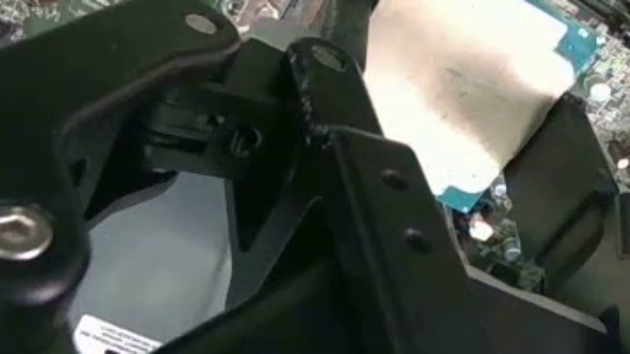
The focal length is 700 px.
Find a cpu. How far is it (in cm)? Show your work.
Position in the image: (466, 76)
Edge pixels: (369, 19), (534, 129)
Size in the image = sqrt((534 - 369)^2 + (129 - 19)^2) = 198 px
Real size ≈ 4.2 cm
Distance = focal length * real size / size in the image = 700 * 4.2 / 198 = 14.8 cm
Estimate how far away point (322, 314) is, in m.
0.073
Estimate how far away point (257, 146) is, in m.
0.107
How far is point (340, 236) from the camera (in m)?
0.080
